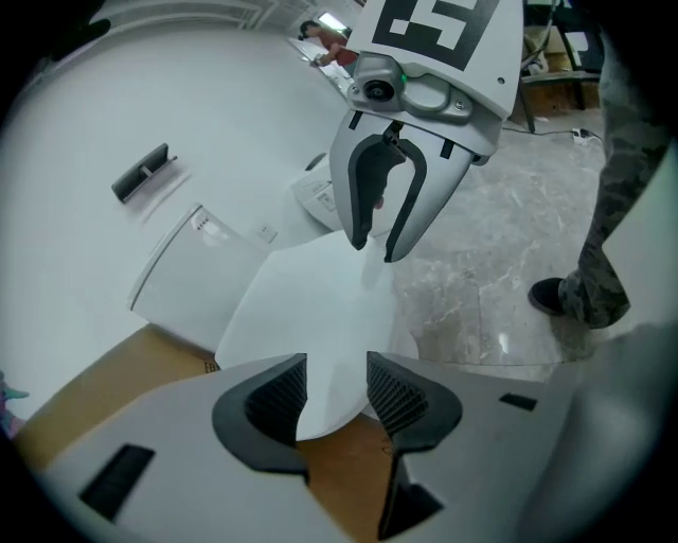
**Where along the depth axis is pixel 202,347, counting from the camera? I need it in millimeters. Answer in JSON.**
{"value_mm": 352}

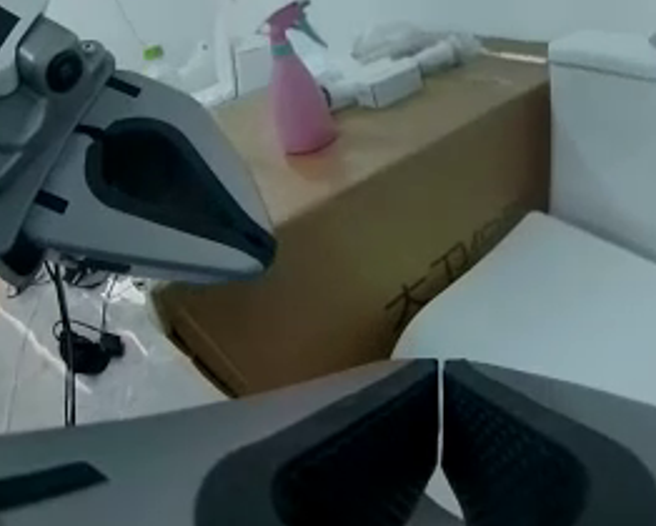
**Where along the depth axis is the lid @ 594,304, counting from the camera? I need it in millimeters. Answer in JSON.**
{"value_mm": 428}

